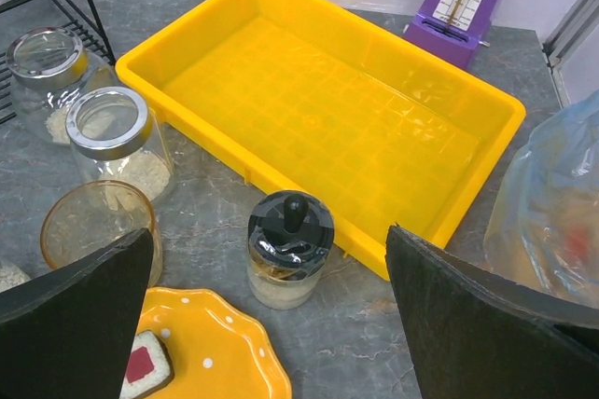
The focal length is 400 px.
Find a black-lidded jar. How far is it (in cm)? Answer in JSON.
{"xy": [291, 221], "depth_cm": 26.9}
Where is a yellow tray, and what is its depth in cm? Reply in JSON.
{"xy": [338, 115], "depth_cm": 47.8}
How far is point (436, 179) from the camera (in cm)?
43.9
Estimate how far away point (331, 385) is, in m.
0.334
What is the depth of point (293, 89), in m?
0.496
